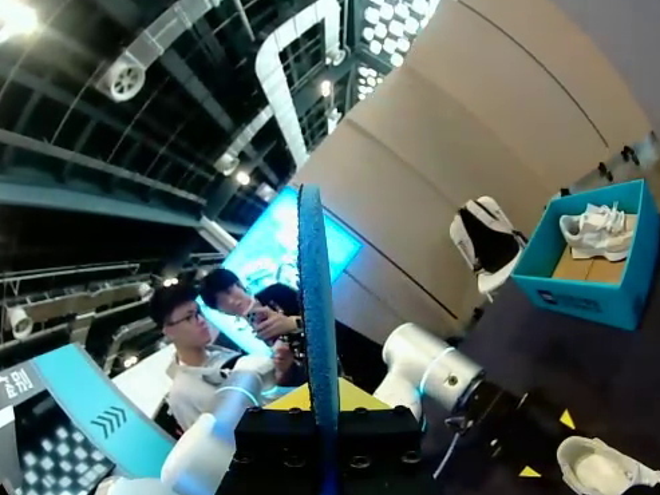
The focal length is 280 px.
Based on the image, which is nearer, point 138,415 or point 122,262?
point 138,415

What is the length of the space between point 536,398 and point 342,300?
171.3 cm

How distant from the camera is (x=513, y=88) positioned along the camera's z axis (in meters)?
1.580

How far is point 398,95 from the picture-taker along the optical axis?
6.494 feet

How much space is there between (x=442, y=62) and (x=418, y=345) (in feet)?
7.452

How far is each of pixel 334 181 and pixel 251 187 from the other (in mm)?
6497

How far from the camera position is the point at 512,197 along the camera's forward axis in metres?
1.975

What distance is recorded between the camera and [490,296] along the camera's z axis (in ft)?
5.459

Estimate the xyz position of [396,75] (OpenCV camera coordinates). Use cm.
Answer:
(54.3, -143.6, 197.7)

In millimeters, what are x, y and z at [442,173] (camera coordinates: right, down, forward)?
(848, -580, 1982)

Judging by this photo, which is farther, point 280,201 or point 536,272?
point 280,201

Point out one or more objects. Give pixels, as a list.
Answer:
- insole (319, 361)
- shoe (611, 474)

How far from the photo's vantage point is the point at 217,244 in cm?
716.8

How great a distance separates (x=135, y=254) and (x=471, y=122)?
758.6cm

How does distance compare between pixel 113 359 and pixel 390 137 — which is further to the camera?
pixel 113 359

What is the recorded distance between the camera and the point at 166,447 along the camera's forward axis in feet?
5.410

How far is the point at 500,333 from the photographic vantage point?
71.8cm

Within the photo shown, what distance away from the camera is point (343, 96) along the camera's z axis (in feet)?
22.988
